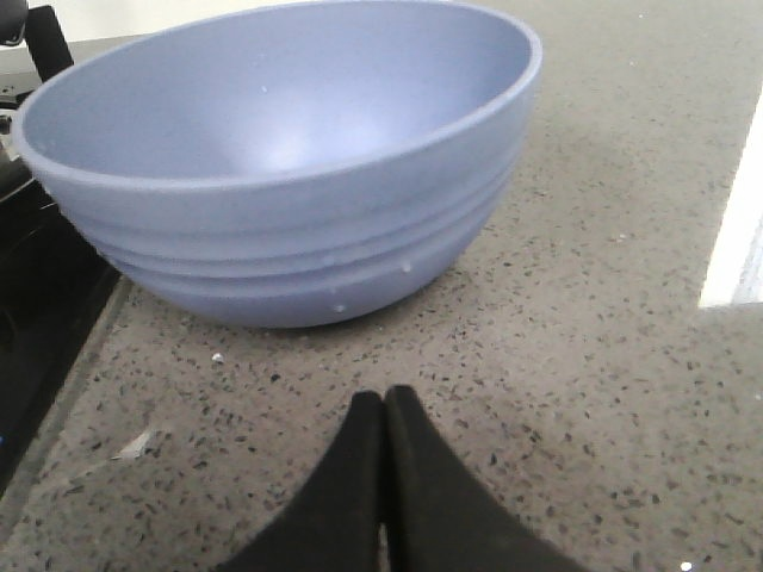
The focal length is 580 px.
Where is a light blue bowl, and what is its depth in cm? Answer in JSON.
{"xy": [299, 179], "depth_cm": 11.6}
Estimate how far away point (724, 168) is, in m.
0.248
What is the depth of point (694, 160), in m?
0.256
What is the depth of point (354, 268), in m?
0.140
